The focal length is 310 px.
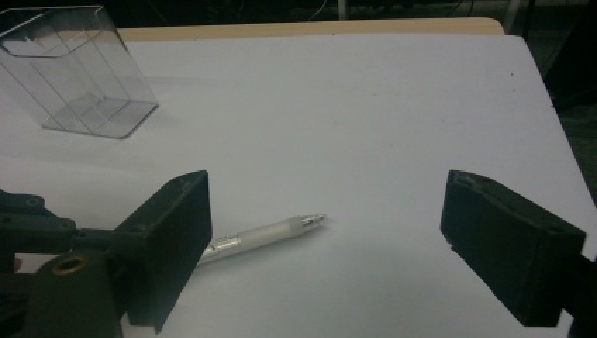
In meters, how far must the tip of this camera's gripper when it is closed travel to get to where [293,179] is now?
0.117

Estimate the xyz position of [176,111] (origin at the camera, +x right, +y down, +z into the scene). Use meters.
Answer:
(-0.125, -0.058, 0.314)

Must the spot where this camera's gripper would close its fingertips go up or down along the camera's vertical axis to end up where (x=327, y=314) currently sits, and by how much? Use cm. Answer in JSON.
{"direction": "down", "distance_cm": 7.1}

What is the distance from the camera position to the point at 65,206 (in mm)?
246

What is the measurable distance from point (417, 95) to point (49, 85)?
32.1 centimetres

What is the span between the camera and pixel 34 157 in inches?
11.81

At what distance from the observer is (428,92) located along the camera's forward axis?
0.903 feet

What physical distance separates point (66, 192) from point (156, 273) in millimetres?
256

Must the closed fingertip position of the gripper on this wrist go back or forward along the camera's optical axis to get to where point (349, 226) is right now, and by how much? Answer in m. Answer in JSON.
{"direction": "forward", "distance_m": 0.084}

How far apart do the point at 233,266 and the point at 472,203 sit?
146mm

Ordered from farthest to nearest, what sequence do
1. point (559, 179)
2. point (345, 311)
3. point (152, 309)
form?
point (559, 179) > point (345, 311) > point (152, 309)

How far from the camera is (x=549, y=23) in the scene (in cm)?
146.2

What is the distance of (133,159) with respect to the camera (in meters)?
0.274

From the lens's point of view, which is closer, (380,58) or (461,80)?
(461,80)

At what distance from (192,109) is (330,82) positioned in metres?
0.143

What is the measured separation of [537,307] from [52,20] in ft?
1.300

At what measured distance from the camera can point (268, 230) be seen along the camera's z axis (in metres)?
0.189

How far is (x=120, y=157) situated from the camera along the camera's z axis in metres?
0.279

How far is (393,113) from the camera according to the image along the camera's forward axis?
0.263 m

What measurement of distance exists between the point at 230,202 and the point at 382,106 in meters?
0.155

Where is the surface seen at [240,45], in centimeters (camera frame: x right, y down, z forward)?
(-7.5, -15.9, 39.6)

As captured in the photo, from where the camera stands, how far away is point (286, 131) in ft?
0.878

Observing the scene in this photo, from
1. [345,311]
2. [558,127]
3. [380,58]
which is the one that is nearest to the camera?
[345,311]

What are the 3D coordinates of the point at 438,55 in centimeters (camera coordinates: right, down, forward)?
(14.4, -11.5, 31.1)

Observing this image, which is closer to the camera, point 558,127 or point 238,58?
point 558,127

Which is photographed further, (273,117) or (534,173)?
(273,117)

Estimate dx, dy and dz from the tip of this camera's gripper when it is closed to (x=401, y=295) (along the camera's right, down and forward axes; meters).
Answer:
(0.047, 0.061, 0.051)
